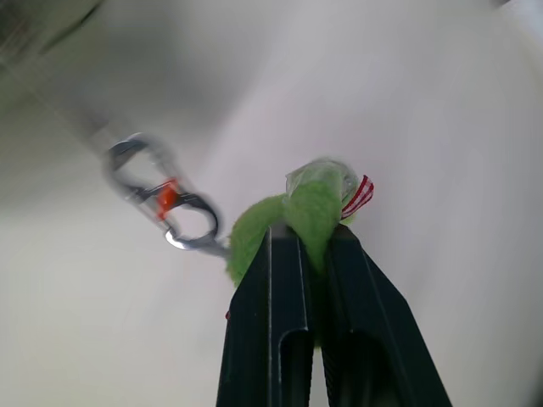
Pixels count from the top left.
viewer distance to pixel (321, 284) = 7.2 cm
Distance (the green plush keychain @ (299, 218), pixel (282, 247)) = 0.9 cm
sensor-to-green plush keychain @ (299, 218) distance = 7.7 cm
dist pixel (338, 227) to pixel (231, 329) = 3.4 cm
